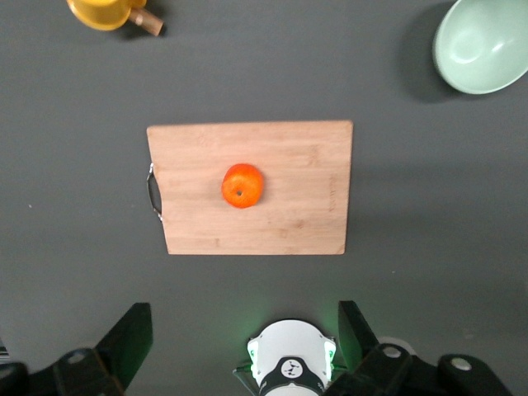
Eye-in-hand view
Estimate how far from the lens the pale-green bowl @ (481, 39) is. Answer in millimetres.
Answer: Around 449 millimetres.
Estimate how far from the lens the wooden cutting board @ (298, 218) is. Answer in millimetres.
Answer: Around 563 millimetres.
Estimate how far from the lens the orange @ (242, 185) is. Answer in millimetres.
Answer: Around 488 millimetres.
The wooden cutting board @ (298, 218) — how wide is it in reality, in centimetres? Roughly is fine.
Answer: Around 33 centimetres.
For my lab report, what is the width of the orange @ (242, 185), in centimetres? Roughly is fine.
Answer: Around 6 centimetres.
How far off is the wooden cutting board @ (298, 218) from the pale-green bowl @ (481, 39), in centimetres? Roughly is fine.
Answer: Around 38 centimetres.
